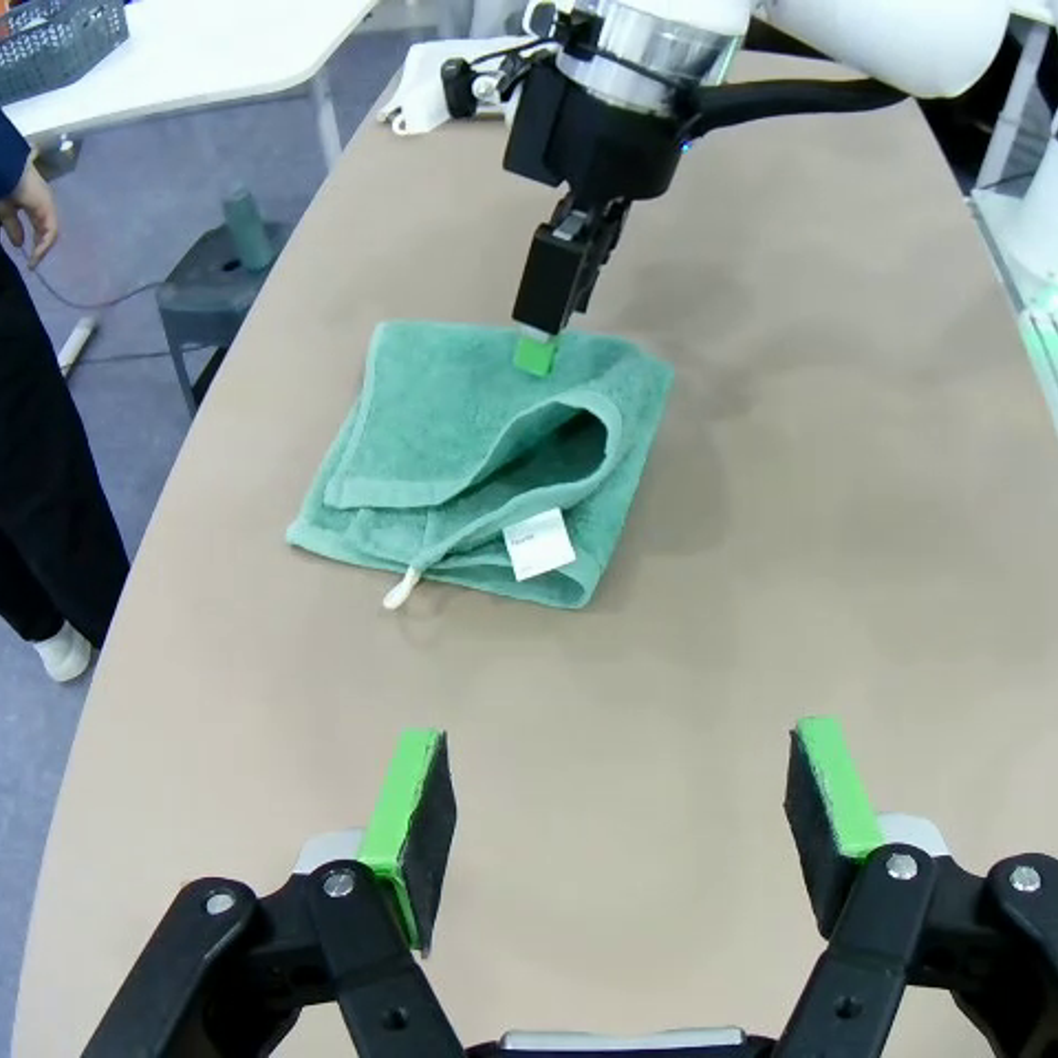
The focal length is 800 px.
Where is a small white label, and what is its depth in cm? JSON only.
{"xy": [541, 549], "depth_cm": 42.0}
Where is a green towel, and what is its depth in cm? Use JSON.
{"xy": [457, 446], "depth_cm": 48.0}
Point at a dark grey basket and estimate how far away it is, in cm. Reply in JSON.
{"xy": [36, 49], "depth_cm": 81.1}
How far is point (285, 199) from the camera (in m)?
2.15
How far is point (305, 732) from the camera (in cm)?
38.1
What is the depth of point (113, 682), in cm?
39.0
